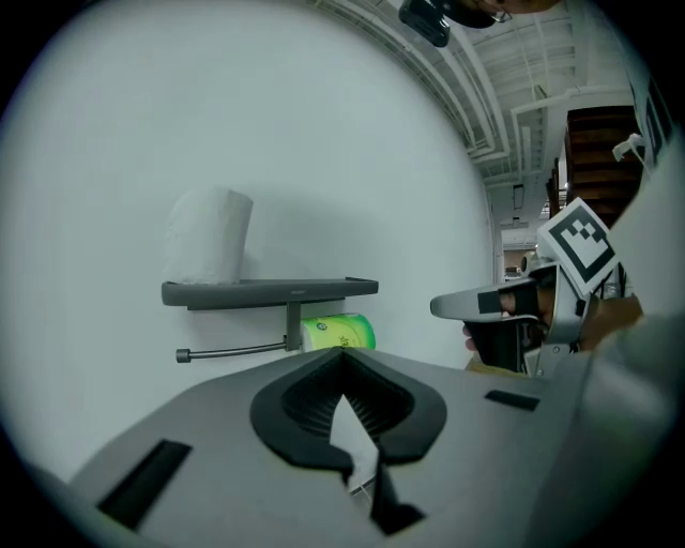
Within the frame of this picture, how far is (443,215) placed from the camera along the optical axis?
631 millimetres

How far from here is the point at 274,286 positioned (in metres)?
0.166

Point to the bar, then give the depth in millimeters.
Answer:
(229, 350), 157 millimeters

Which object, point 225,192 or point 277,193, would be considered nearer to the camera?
point 225,192

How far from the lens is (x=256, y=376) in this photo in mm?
65

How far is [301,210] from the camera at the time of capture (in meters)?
0.276

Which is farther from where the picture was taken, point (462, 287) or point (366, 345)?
point (462, 287)

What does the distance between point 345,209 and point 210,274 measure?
10.83 inches

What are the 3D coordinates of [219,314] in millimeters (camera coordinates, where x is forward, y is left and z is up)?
(208, 186, -64)

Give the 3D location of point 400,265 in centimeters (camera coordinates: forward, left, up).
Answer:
(44.3, -16.6, 1.7)

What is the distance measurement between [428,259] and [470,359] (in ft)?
4.512

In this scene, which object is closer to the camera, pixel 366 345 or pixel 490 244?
pixel 366 345

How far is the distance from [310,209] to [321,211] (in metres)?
0.022

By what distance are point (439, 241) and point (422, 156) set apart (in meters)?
0.357

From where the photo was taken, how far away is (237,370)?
0.218 meters

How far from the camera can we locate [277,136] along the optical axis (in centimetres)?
23.5

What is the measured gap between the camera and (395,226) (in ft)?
1.397

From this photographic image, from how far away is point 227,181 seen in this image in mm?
200

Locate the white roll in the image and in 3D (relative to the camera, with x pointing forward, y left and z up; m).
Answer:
(210,236), at (0.128, 0.127, 0.035)

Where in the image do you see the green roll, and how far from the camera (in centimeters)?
[338,331], 20.7 centimeters
